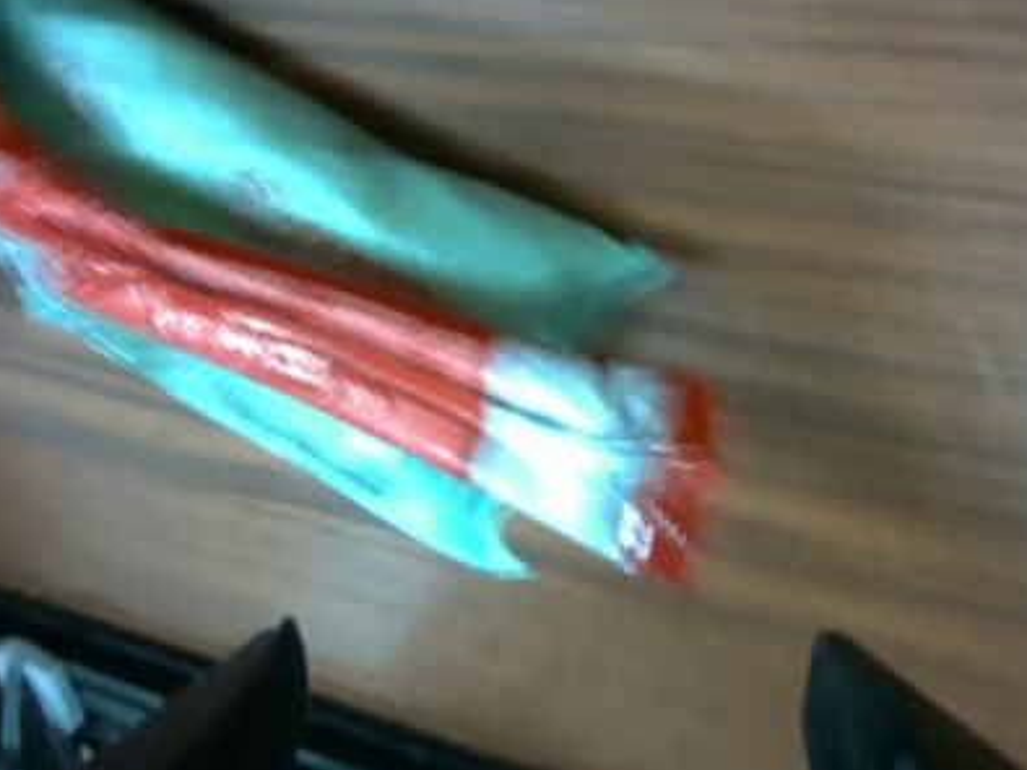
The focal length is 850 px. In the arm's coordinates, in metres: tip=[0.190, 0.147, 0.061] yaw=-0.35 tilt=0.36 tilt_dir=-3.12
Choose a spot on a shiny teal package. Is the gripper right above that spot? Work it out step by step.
Shiny teal package: pixel (201, 141)
Going straight down, the gripper lands at: (639, 469)
Offset right in the picture ≈ -0.082 m
Offset up in the picture ≈ 0.036 m
Picture right, in the arm's axes = (cos(yaw), sin(yaw)) = (cos(-0.35), sin(-0.35)) = (0.939, -0.343)
Picture up, in the arm's axes = (-sin(yaw), cos(yaw)) = (0.343, 0.939)
Move = offset right × picture right + offset up × picture up = -0.082 × (0.939, -0.343) + 0.036 × (0.343, 0.939) = (-0.065, 0.062) m
Goal = tip + move = (0.190, 0.147) + (-0.065, 0.062) = (0.125, 0.209) m
Length of the move = √((-0.065)² + 0.062²) = 0.090 m
Lined up (within 0.02 m)? 0.090 ≥ 0.02, so no
